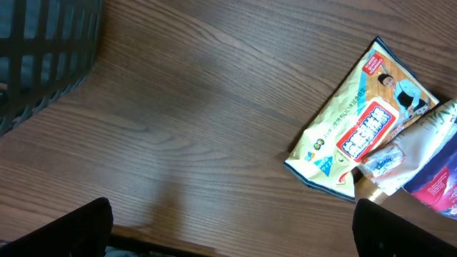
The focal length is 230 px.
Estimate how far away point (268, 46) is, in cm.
31.8
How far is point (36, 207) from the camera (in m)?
0.359
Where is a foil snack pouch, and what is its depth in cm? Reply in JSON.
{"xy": [381, 99], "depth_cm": 32.9}
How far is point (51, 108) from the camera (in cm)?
31.3
